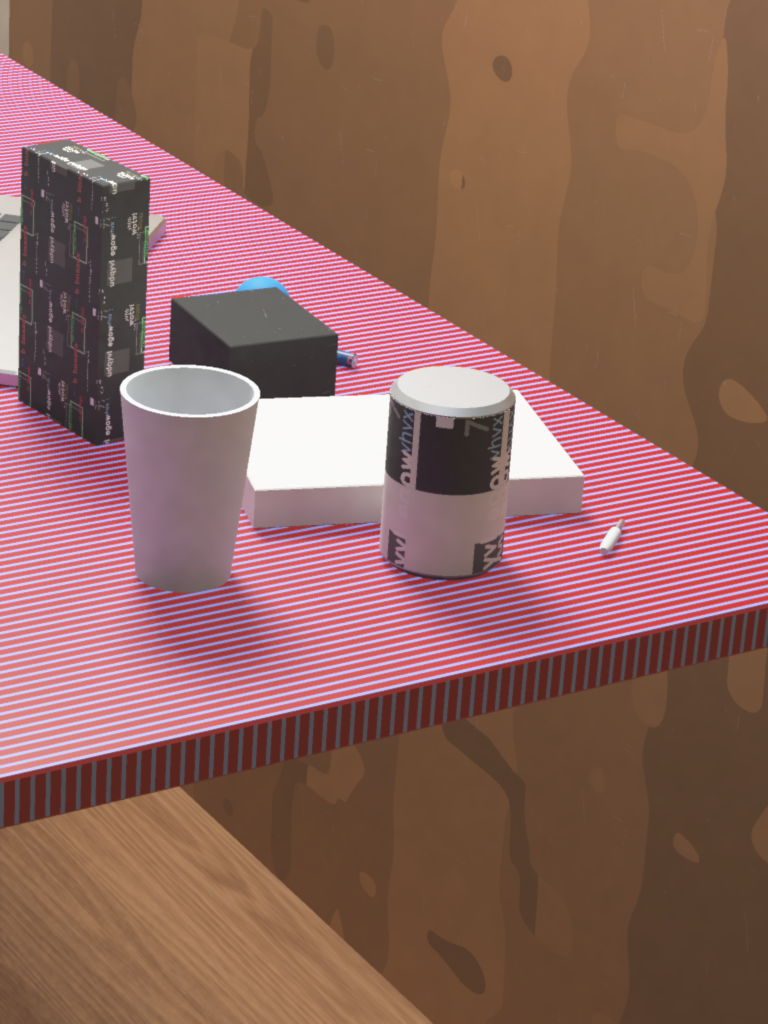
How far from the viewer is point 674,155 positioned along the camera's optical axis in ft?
7.946

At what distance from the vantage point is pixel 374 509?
184.7 cm

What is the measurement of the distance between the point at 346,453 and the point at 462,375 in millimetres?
127

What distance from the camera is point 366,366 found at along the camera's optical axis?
209.5 centimetres

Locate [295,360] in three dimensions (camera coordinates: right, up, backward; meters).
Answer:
(-0.059, 0.101, -2.011)

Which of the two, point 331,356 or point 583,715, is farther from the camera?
point 583,715

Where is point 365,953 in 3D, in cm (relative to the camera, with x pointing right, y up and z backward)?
(-1.9, -45.1, -308.5)

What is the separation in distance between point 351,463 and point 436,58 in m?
0.913

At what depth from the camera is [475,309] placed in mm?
2710

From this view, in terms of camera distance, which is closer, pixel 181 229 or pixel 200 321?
pixel 200 321

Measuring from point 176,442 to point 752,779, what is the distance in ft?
3.010

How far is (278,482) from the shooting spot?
6.014 ft

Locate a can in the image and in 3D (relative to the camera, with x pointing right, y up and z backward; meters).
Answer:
(446, 472), at (0.036, 0.023, -1.749)

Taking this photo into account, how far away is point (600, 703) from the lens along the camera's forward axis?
264.2 cm

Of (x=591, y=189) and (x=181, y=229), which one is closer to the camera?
(x=181, y=229)

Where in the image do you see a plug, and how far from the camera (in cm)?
(611, 538), 183.5 cm

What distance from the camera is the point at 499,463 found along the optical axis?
1.762 m

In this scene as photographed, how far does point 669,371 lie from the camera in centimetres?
247.6

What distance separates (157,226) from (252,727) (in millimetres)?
784
